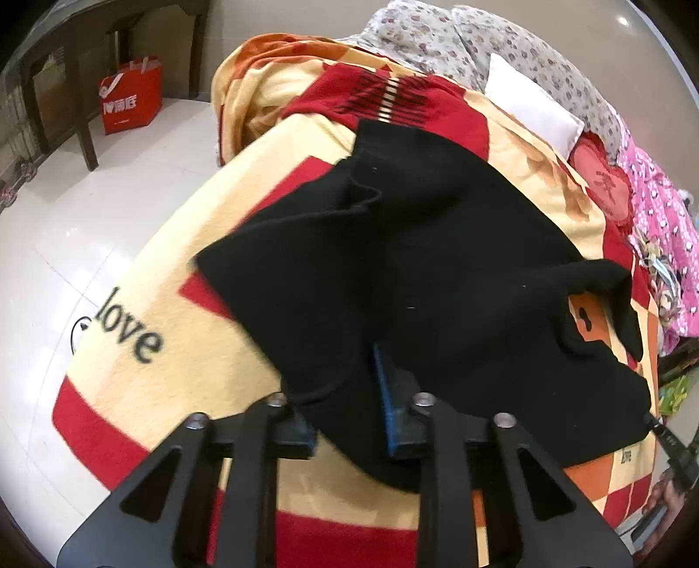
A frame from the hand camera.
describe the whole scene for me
A black garment lies loosely spread on a cream, red and orange patterned cloth, with dark gripper jaws at the bottom edge and a hand near another tool at the right. Behind it are a white pillow, floral-patterned fabric and a pink printed cloth. A red bag sits on the pale tiled floor at the upper left, near a dark piece of furniture.
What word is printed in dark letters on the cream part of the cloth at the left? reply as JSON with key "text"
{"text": "love"}
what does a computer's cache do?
It keeps frequently used data close at hand so it can be read faster.
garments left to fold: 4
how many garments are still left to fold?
4 garments
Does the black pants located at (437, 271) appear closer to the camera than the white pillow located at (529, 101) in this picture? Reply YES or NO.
YES
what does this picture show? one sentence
A gripper's view of a black garment lying on a colorful patterned cloth in a room with a pale tiled floor.
